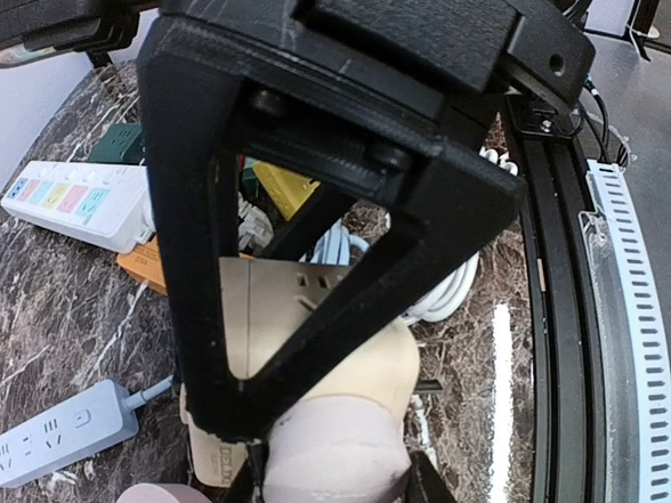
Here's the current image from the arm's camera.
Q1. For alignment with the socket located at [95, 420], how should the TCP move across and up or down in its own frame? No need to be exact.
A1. 18 cm to the left; 12 cm down.

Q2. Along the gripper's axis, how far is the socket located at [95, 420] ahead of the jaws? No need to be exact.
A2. 11 cm.

